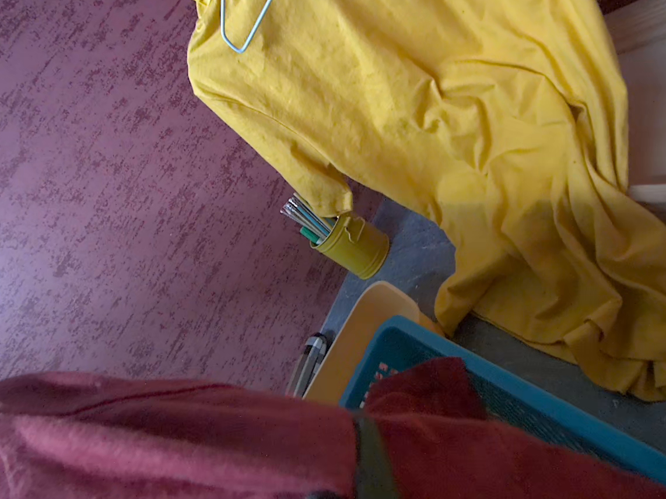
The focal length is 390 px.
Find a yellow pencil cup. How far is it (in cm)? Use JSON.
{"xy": [357, 244], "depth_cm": 68.8}
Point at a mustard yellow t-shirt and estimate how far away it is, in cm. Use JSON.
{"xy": [427, 71], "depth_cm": 44.8}
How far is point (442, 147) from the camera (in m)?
0.502
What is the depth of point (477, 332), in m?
0.453
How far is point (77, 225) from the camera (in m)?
0.680
